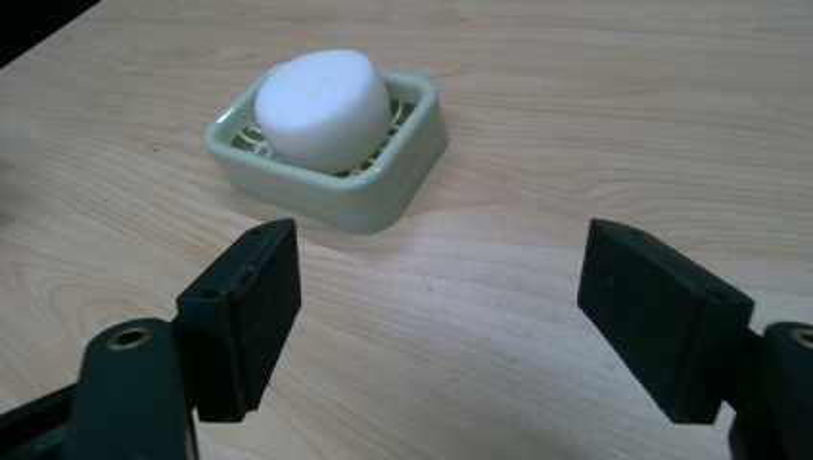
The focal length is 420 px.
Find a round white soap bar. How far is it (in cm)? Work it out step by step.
Location: (323, 98)
Endpoints: (264, 132), (386, 92)
Span in pixels = sqrt((386 - 264)^2 + (132 - 92)^2) = 128 px
Physical span: about 6.1 cm
Distance from the camera = focal length * physical span / span in pixels = 420 * 6.1 / 128 = 20.0 cm
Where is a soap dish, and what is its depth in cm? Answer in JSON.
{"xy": [357, 200], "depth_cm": 18.9}
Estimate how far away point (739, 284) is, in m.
0.155
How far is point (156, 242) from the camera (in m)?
0.238
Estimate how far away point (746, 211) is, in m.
0.172
